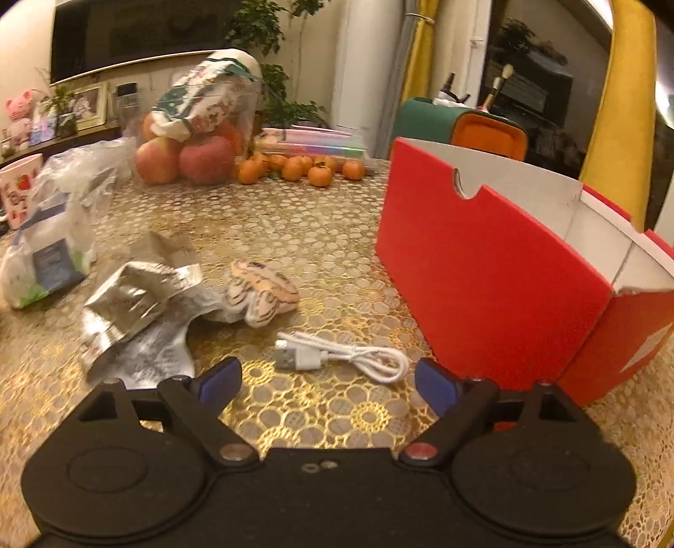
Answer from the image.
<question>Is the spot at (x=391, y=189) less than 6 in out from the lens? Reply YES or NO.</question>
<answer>NO.</answer>
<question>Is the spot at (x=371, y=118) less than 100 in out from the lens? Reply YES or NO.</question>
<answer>YES.</answer>
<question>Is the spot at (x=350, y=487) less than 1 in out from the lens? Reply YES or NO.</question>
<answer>NO.</answer>
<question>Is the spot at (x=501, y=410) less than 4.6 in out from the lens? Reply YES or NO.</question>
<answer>YES.</answer>
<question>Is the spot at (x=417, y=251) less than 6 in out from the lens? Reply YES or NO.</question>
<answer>NO.</answer>
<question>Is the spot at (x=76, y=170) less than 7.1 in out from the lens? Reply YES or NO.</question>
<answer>NO.</answer>
